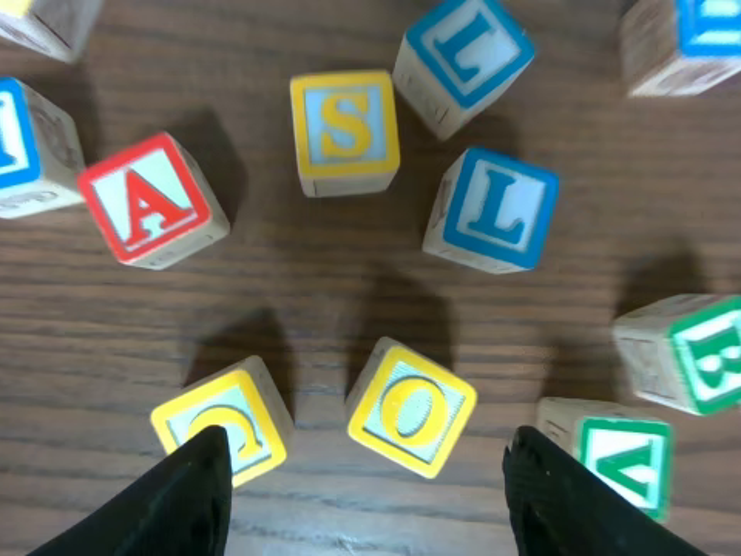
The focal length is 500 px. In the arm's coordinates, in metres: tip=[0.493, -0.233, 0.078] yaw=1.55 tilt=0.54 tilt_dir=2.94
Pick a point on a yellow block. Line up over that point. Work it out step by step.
Yellow block: pixel (411, 400)
Going straight down, the gripper lands at: (340, 399)
Error right in the picture ≈ 0.019 m
Error up in the picture ≈ 0.002 m
Picture right, in the arm's axes = (cos(yaw), sin(yaw)) = (cos(1.55), sin(1.55)) = (0.021, 1.000)
Picture up, in the arm's axes = (-sin(yaw), cos(yaw)) = (-1.000, 0.021)
Move = error right × picture right + error up × picture up = 0.019 × (0.021, 1.000) + 0.002 × (-1.000, 0.021) = (-0.002, 0.019) m
New position = tip + move = (0.493, -0.233) + (-0.002, 0.019) = (0.491, -0.214) m
Distance to move = √((-0.002)² + 0.019²) = 0.019 m
Lined up to begin with (within 0.02 m)? 0.019 < 0.02, so yes
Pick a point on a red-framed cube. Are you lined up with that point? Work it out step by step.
Red-framed cube: pixel (161, 218)
Going straight down, the gripper lands at: (340, 399)
Error right in the picture ≈ -0.052 m
Error up in the picture ≈ 0.053 m
Picture right, in the arm's axes = (cos(yaw), sin(yaw)) = (cos(1.55), sin(1.55)) = (0.021, 1.000)
Picture up, in the arm's axes = (-sin(yaw), cos(yaw)) = (-1.000, 0.021)
Move = error right × picture right + error up × picture up = -0.052 × (0.021, 1.000) + 0.053 × (-1.000, 0.021) = (-0.054, -0.051) m
New position = tip + move = (0.493, -0.233) + (-0.054, -0.051) = (0.439, -0.284) m
Distance to move = √((-0.054)² + (-0.051)²) = 0.074 m
Lined up (within 0.02 m)? 0.074 ≥ 0.02, so no
